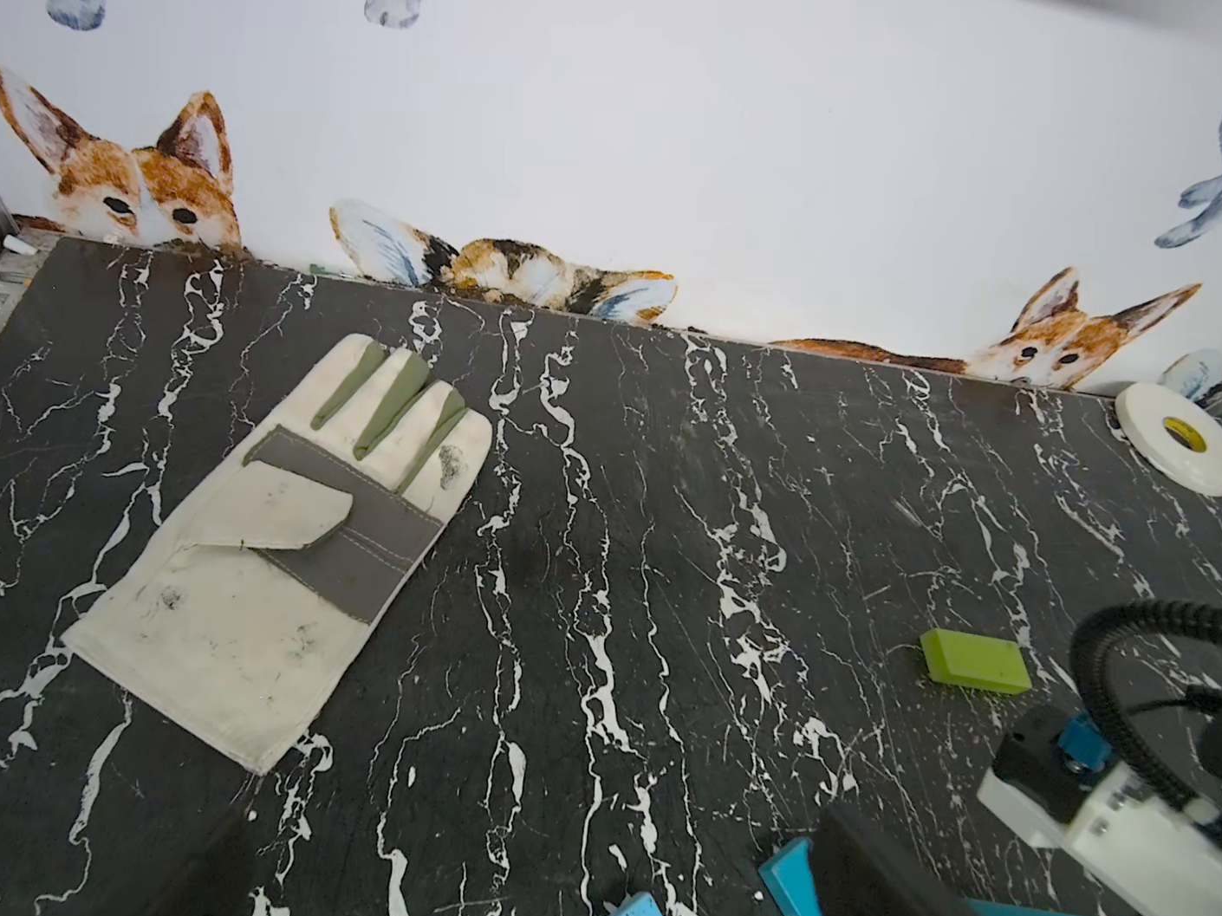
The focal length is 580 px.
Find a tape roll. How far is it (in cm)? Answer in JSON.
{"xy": [1184, 442], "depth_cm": 56.1}
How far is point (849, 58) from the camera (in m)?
0.38
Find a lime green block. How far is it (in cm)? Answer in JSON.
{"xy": [981, 662], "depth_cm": 37.5}
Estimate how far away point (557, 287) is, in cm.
50.3
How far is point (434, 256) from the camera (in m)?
0.48
